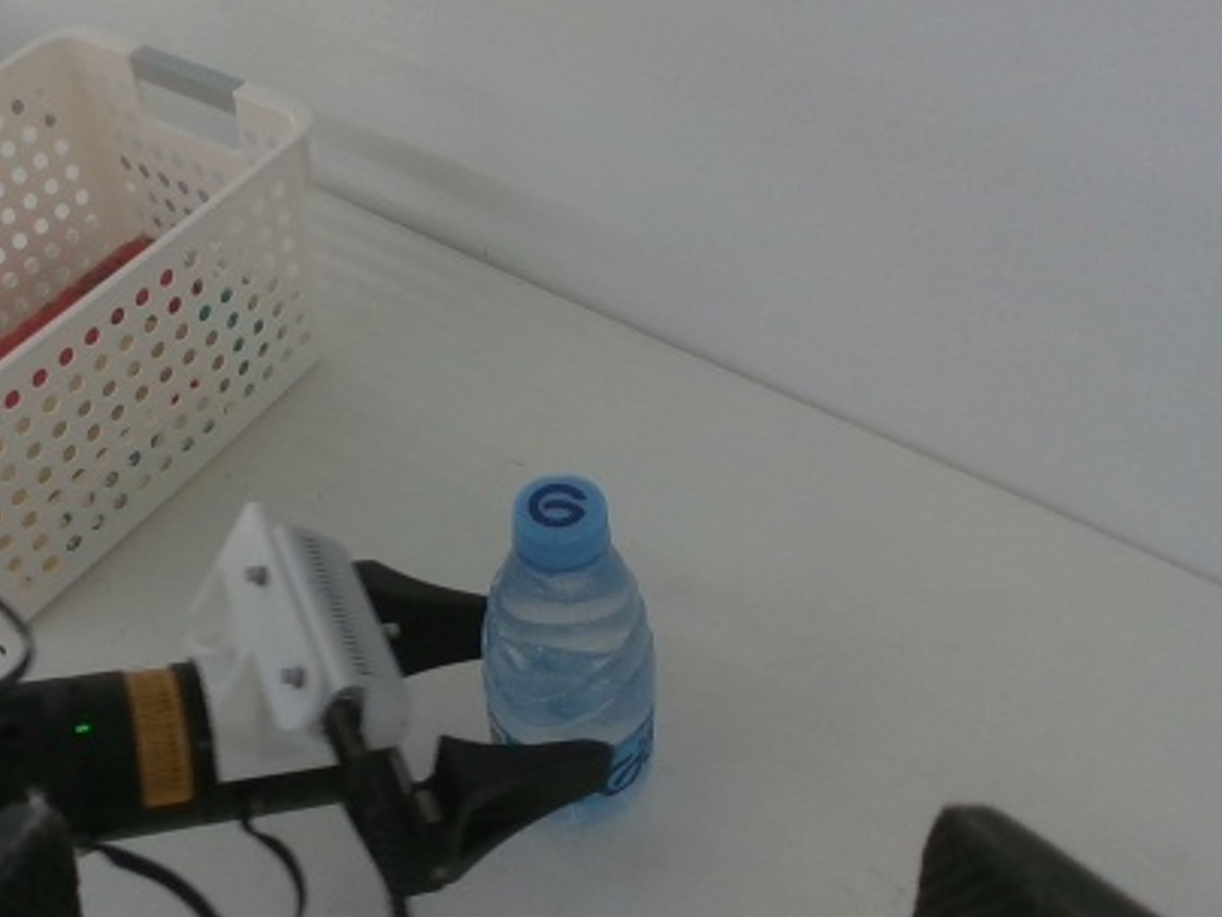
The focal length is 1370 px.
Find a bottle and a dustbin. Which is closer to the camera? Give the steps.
Bottle: pixel (570, 655), depth ≈ 47.4 cm
Dustbin: pixel (107, 334), depth ≈ 59.1 cm
Compare the depths: 47.4 < 59.1
Closer: bottle
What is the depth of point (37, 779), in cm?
41.9
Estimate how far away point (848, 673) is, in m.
0.58
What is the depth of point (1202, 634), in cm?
57.9
